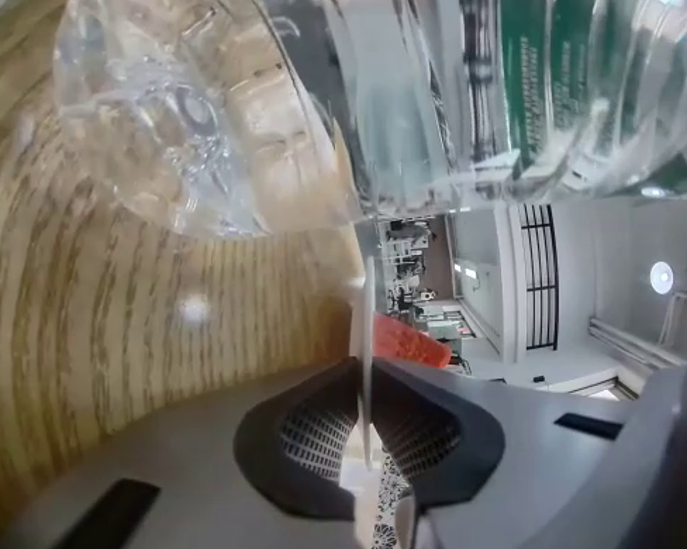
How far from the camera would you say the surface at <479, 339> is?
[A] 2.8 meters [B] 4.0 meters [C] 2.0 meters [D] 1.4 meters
[B]
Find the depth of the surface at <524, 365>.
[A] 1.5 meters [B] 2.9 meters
[B]
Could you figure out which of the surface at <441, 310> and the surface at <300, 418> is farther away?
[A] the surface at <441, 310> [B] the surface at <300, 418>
[A]
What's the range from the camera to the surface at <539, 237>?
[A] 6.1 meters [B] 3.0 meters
[B]
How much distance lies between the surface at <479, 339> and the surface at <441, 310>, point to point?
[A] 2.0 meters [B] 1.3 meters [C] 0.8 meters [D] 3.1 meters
[B]
